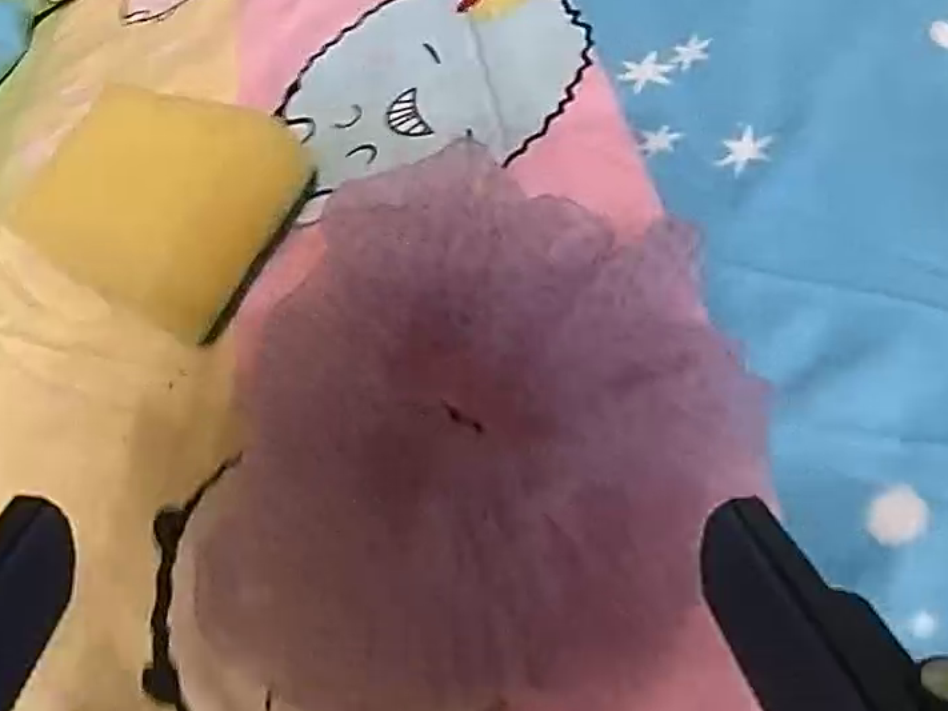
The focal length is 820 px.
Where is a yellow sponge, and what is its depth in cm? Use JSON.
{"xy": [163, 206], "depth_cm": 22.5}
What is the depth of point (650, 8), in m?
0.23
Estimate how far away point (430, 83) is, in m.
0.25
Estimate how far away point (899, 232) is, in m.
0.17
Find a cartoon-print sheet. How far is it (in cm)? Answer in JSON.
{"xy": [856, 239], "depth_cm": 17.0}
